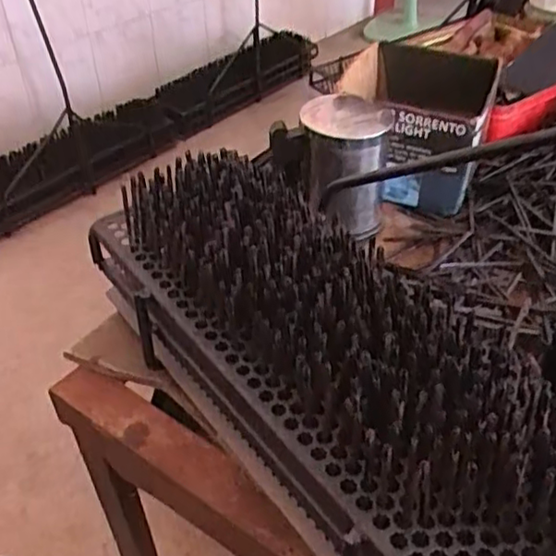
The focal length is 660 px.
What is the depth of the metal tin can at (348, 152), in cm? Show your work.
Edges: (371, 101), (352, 236)
Real size ≈ 12.7 cm
Size in pixels = √((371 − 352)² + (236 − 101)²) = 136 px
Depth = focal length × real size ÷ size in pixels = 660 × 12.7 ÷ 136 = 61.6 cm
